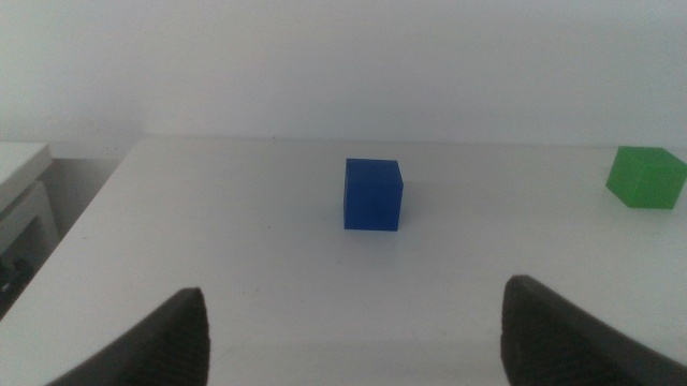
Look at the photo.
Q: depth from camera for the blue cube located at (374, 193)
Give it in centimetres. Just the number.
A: 43.9
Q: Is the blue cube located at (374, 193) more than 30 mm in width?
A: Yep
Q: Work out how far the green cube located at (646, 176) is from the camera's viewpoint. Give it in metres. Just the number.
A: 0.502
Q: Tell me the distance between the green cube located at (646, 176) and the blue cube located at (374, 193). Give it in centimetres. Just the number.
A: 29.1
